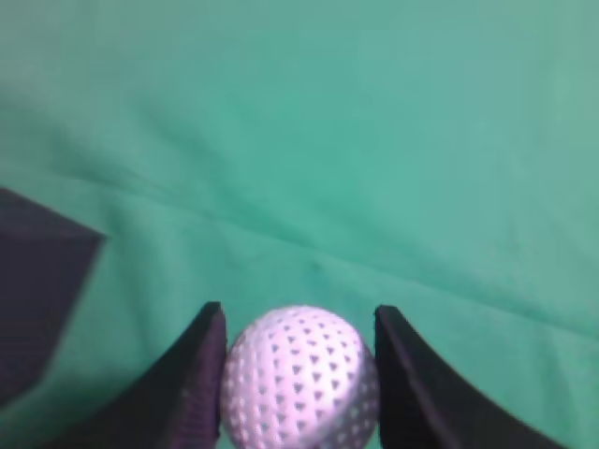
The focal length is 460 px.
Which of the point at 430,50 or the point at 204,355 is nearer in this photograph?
the point at 204,355

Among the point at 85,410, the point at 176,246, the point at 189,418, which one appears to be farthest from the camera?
the point at 176,246

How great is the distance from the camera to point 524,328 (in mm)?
249

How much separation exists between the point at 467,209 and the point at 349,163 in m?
0.069

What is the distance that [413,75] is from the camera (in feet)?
0.844

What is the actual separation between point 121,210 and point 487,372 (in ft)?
0.689

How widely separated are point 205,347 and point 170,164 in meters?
0.170

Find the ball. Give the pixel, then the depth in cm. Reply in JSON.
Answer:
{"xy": [299, 379], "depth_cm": 9.8}

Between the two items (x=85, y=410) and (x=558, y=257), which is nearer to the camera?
(x=85, y=410)

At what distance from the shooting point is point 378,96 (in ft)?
0.838

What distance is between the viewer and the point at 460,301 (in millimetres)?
249

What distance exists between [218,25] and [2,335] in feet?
0.601

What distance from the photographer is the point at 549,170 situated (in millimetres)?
257

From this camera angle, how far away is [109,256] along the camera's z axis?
225 millimetres

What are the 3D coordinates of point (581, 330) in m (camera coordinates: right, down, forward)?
(0.151, 0.066, 0.250)

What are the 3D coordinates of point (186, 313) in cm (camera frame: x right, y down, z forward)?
(-6.0, 5.5, 24.0)

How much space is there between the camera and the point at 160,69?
0.251 metres

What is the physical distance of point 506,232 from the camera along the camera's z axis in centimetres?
25.3
